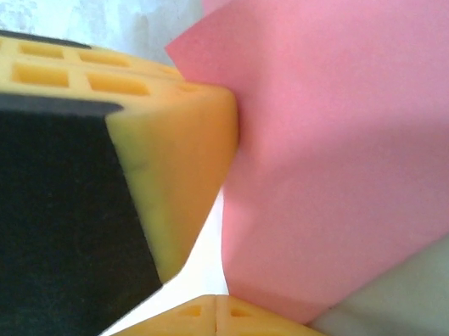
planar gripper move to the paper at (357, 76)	right by 1.0 inches; up by 2.5 inches
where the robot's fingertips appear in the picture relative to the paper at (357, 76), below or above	below
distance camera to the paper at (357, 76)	2.3 inches
